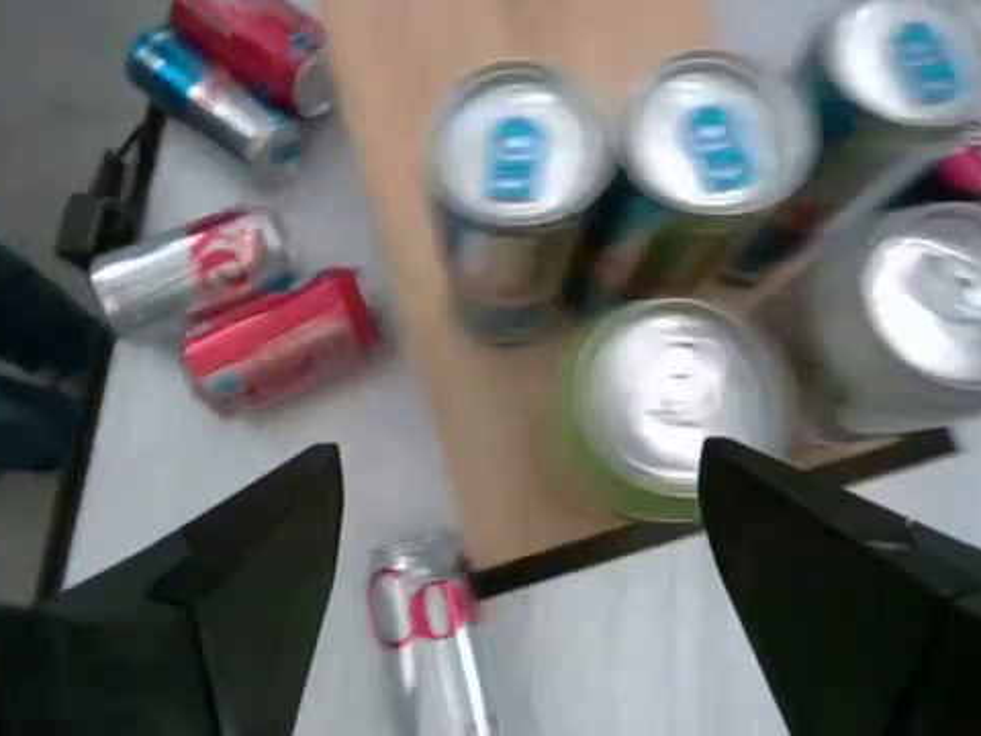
<question>Horizontally in the frame, is the hand to the right or left of the silver Diet Coke can @ 203,266?</question>
<answer>right</answer>
<question>which way sideways does the red can @ 285,344 need to go in the picture to line up with the gripper?</question>
<answer>right</answer>
<question>Would a 66 centimeters forward shift leave the gripper's fingertips beyond the red can @ 285,344? (yes/no)</question>
<answer>yes</answer>
